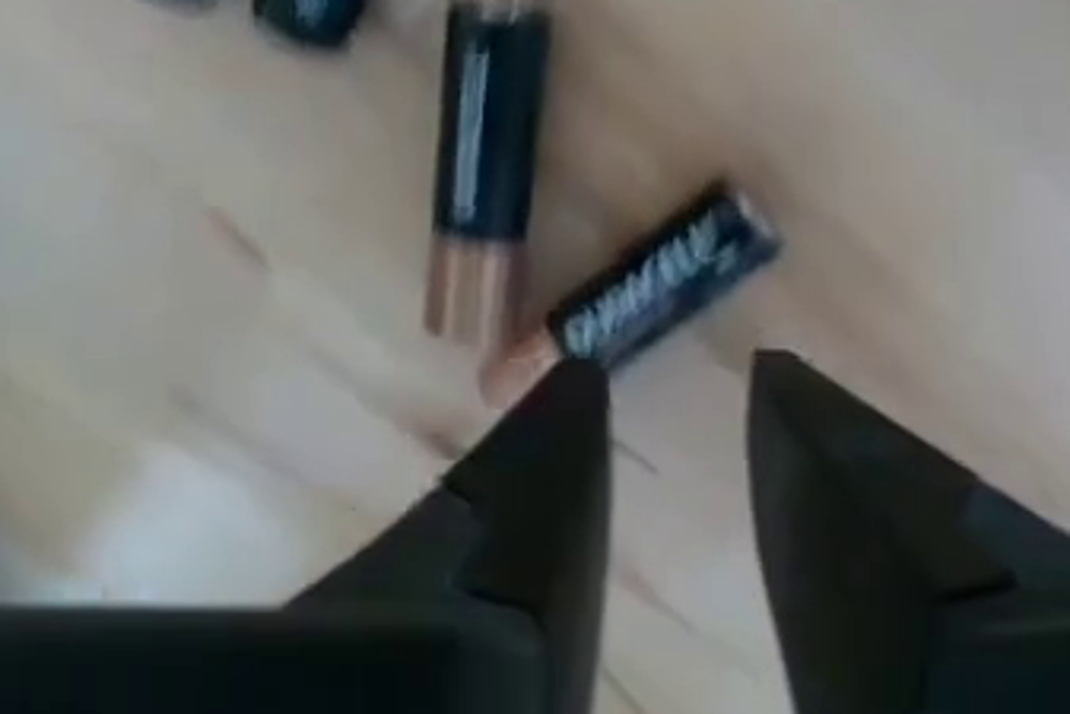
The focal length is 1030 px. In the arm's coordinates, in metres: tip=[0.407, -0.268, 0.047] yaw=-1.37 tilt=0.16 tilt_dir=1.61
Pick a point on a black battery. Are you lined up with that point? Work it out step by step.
Black battery: at (608, 322)
Going straight down, the gripper lands at: (686, 289)
Offset right in the picture: about -0.010 m
Offset up in the picture: about -0.005 m
Picture right, in the arm's axes = (cos(yaw), sin(yaw)) = (cos(-1.37), sin(-1.37)) = (0.199, -0.980)
Picture up, in the arm's axes = (-sin(yaw), cos(yaw)) = (0.980, 0.199)
Move = offset right * picture right + offset up * picture up = -0.010 * (0.199, -0.980) + (-0.005) * (0.980, 0.199) = (-0.007, 0.009) m
Goal = tip + move = (0.407, -0.268) + (-0.007, 0.009) = (0.400, -0.259) m
Length of the move = sqrt((-0.007)^2 + 0.009^2) = 0.011 m
Lined up (within 0.02 m)? 0.011 < 0.02, so yes
